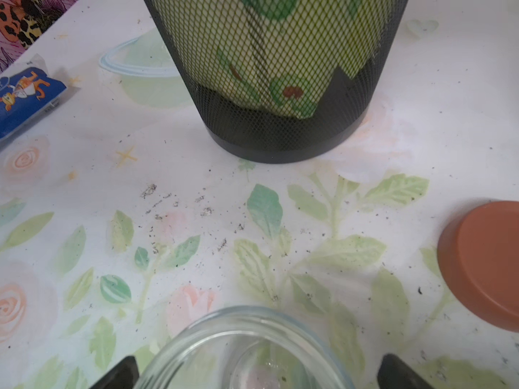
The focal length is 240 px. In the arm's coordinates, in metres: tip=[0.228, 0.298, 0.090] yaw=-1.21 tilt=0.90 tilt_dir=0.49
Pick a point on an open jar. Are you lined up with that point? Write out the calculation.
Open jar: pixel (240, 387)
Where the gripper would land if lowered straight down: (278, 357)
Offset right in the picture: about -0.025 m
Offset up in the picture: about -0.017 m
Picture right, in the arm's axes = (cos(yaw), sin(yaw)) = (cos(-1.21), sin(-1.21)) = (0.353, -0.936)
Picture up, in the arm's axes = (-sin(yaw), cos(yaw)) = (0.936, 0.353)
Move = offset right * picture right + offset up * picture up = -0.025 * (0.353, -0.936) + (-0.017) * (0.936, 0.353) = (-0.025, 0.017) m
Goal = tip + move = (0.228, 0.298) + (-0.025, 0.017) = (0.203, 0.315) m
Length of the move = sqrt((-0.025)^2 + 0.017^2) = 0.030 m
Lined up (within 0.02 m)? 0.030 >= 0.02, so no
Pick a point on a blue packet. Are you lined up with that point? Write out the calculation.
Blue packet: pixel (5, 108)
Where the gripper would land if lowered straight down: (278, 357)
Offset right in the picture: about -0.320 m
Offset up in the picture: about 0.247 m
Picture right, in the arm's axes = (cos(yaw), sin(yaw)) = (cos(-1.21), sin(-1.21)) = (0.353, -0.936)
Picture up, in the arm's axes = (-sin(yaw), cos(yaw)) = (0.936, 0.353)
Move = offset right * picture right + offset up * picture up = -0.320 * (0.353, -0.936) + 0.247 * (0.936, 0.353) = (0.118, 0.387) m
Goal = tip + move = (0.228, 0.298) + (0.118, 0.387) = (0.346, 0.685) m
Length of the move = sqrt(0.118^2 + 0.387^2) = 0.405 m
Lined up (within 0.02 m)? 0.405 >= 0.02, so no
